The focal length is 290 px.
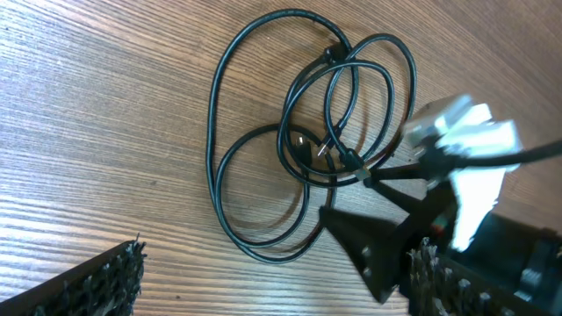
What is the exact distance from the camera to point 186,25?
0.206 m

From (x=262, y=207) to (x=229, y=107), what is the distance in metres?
0.096

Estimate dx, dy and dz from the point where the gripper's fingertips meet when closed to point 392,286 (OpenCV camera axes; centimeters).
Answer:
(7.4, 5.0, 9.1)

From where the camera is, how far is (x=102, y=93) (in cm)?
19.5

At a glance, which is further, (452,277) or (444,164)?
(444,164)

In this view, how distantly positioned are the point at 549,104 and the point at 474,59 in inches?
7.27

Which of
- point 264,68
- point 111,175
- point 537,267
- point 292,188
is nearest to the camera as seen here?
point 537,267

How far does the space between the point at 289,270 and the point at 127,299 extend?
226mm

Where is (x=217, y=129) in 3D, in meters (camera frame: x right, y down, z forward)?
(-0.052, -0.024, 0.232)

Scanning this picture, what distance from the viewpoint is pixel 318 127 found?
26.9 centimetres

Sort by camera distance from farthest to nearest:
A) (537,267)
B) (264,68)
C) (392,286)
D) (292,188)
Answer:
(292,188) → (264,68) → (392,286) → (537,267)

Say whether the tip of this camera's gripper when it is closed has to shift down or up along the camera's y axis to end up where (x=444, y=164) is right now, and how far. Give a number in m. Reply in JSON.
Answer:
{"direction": "up", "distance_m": 0.031}

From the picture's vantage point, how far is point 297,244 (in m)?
0.291

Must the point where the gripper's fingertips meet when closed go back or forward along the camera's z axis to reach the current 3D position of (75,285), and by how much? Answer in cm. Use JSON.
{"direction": "back", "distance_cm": 2.9}

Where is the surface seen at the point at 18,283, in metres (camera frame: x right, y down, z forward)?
(-0.189, 0.089, 0.203)

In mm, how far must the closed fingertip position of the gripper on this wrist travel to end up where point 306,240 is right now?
207

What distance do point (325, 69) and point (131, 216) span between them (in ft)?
0.650

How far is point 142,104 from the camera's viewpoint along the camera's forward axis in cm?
20.7

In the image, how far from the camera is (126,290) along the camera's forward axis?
0.086m

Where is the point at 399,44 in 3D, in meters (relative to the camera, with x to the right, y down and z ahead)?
(0.114, -0.111, 0.275)

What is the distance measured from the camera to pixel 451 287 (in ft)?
0.251

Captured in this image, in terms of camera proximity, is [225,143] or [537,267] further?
[225,143]

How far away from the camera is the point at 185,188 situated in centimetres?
23.3

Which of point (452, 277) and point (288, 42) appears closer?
point (452, 277)

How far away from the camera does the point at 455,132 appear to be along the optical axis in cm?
14.9

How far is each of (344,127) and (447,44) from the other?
154mm

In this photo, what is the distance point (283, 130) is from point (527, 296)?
0.616ft
